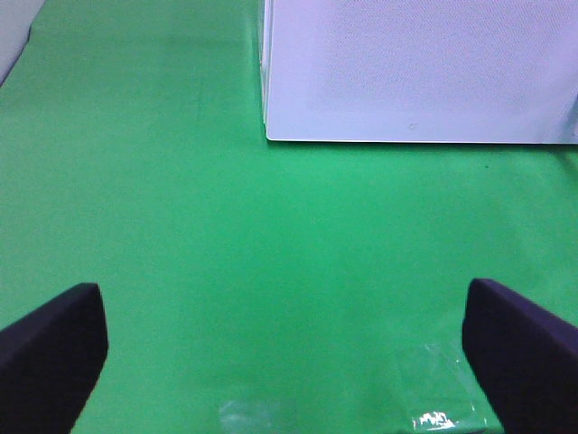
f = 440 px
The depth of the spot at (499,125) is 57.1 centimetres.
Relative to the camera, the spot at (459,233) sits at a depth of 48.1 centimetres.
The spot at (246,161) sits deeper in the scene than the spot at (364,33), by 7.3 centimetres.
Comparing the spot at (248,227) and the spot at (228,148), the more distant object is the spot at (228,148).
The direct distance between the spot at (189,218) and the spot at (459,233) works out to 28.9 centimetres.
